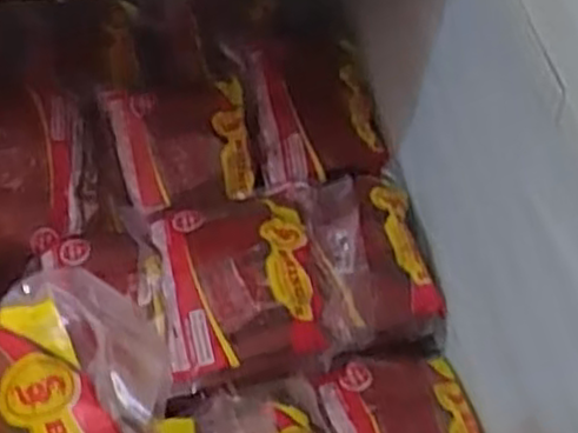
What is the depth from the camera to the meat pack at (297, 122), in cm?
64.4
